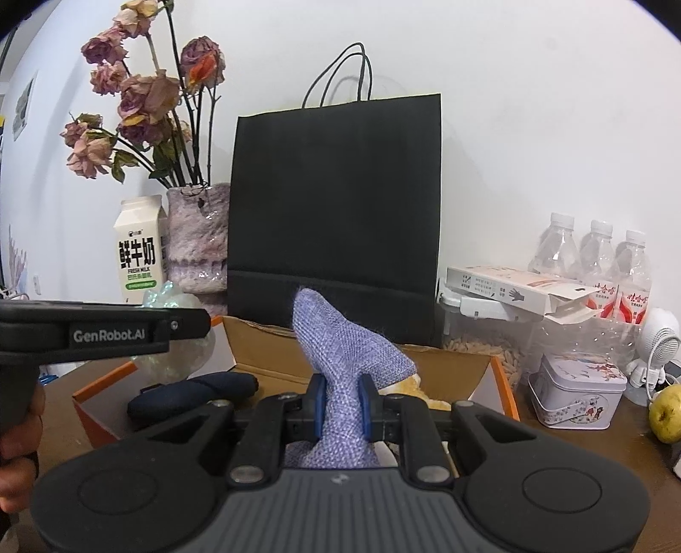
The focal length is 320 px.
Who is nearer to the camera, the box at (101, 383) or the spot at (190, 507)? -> The spot at (190, 507) is nearer the lens.
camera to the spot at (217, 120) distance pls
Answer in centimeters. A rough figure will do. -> The spot at (217, 120) sits about 45 cm away.
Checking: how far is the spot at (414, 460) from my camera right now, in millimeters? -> Estimated at 60 mm.
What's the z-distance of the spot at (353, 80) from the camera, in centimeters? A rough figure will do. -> Around 37 cm.
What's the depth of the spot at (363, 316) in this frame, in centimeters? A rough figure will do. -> It's about 33 cm away.
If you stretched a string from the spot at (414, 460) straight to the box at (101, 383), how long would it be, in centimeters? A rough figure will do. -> Straight line: 27 cm.
